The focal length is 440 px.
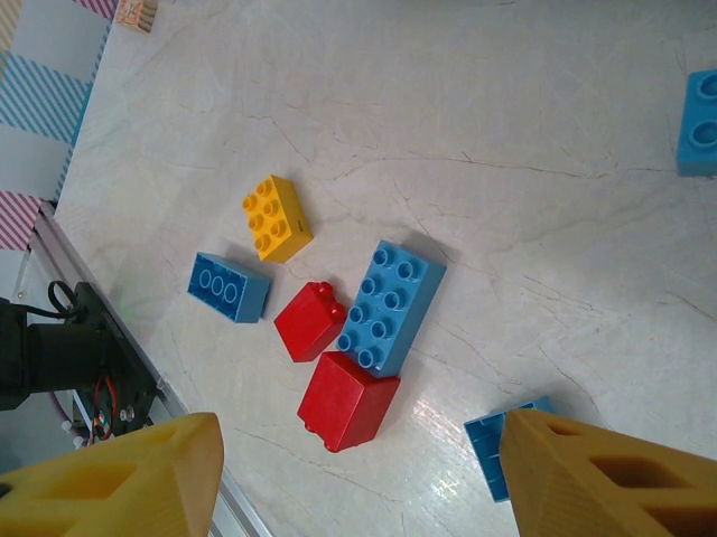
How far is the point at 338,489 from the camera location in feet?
0.816

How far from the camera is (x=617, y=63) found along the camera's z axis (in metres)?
0.183

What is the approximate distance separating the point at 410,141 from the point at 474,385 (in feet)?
0.439

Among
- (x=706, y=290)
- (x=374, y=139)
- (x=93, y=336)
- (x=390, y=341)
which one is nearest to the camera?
(x=706, y=290)

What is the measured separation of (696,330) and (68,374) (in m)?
0.448

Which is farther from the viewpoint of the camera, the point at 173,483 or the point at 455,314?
the point at 455,314

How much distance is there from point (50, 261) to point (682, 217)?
2.154ft

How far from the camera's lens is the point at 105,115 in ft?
1.677

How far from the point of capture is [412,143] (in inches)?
9.56

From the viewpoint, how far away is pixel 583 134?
18.9cm

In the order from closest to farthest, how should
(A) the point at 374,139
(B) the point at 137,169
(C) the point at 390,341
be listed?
(C) the point at 390,341, (A) the point at 374,139, (B) the point at 137,169

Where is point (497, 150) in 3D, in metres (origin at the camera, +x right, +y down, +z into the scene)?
(0.070, -0.058, 0.212)

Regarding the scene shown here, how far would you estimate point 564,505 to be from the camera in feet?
0.221

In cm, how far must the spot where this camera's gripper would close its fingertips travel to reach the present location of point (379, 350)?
12.8

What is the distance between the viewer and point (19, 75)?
541 millimetres

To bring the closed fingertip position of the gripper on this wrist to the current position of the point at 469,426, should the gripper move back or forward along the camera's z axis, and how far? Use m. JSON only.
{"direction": "forward", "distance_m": 0.090}

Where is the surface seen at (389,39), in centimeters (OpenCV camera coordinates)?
(2.2, -13.8, 26.1)

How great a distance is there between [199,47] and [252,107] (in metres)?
0.114

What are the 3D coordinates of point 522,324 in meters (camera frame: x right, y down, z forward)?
(0.076, 0.025, 0.196)

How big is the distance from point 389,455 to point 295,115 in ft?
0.744

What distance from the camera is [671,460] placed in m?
0.067

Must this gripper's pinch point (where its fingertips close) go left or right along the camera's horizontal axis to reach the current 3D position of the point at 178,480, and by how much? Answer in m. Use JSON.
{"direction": "left", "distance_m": 0.030}

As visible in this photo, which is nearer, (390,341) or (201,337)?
(390,341)

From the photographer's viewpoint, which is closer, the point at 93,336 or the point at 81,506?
the point at 81,506

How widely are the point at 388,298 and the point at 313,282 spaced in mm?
62

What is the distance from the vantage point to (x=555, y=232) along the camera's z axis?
0.192m

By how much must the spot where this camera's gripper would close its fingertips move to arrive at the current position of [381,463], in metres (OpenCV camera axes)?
(0.014, 0.068, 0.141)
